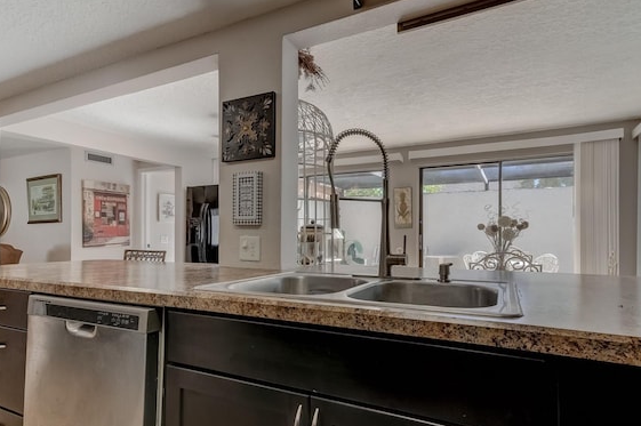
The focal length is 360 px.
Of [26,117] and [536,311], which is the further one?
[26,117]

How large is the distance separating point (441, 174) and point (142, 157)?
4.06 m

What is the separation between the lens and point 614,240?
4079mm

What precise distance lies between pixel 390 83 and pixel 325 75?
1.80 feet

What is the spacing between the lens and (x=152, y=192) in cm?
589

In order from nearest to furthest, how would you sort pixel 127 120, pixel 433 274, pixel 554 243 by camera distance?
pixel 433 274 → pixel 127 120 → pixel 554 243

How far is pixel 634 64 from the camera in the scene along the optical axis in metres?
2.56

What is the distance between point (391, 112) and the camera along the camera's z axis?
3.68m

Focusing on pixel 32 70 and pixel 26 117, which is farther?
pixel 26 117

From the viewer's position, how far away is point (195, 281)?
123cm

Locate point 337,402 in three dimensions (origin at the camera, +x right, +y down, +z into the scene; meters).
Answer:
(0.04, 0.41, 0.78)

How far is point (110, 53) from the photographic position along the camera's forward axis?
2.12 metres

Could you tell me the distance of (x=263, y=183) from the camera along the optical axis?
67.3 inches

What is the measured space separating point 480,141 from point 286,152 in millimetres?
3888

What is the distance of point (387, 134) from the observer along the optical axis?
4.61 m

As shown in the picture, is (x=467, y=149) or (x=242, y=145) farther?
(x=467, y=149)

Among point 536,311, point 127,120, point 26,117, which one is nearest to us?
point 536,311

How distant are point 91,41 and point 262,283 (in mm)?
1734

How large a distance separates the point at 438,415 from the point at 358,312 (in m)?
0.24

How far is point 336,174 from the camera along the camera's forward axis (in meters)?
5.94

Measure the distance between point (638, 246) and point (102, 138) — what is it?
19.8 feet

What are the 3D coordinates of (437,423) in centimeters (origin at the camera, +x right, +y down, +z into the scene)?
(22, 40, 69)

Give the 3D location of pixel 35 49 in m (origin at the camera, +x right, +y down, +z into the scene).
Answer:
(-1.62, -0.93, 2.10)
